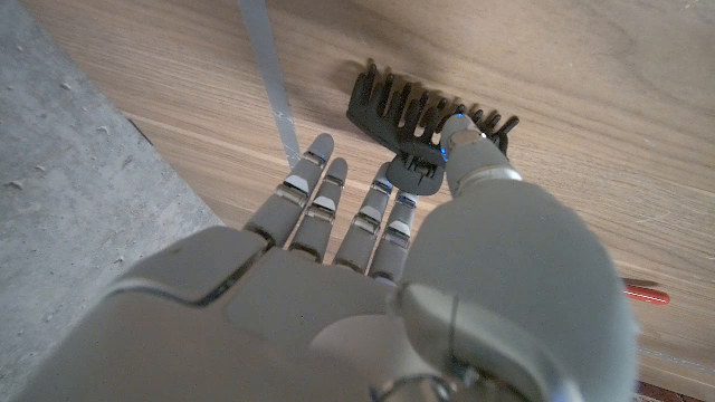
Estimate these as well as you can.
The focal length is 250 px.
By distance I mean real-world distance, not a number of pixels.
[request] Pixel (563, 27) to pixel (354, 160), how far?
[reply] around 165 mm
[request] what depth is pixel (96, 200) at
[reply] around 292 mm
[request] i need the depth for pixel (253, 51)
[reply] around 175 mm
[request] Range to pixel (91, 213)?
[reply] around 291 mm
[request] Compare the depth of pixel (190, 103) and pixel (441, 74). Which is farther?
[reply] pixel (190, 103)
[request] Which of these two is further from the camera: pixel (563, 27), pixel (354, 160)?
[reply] pixel (354, 160)
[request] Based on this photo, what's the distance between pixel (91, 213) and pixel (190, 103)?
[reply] around 189 mm
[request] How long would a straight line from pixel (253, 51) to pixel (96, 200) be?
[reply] around 280 mm
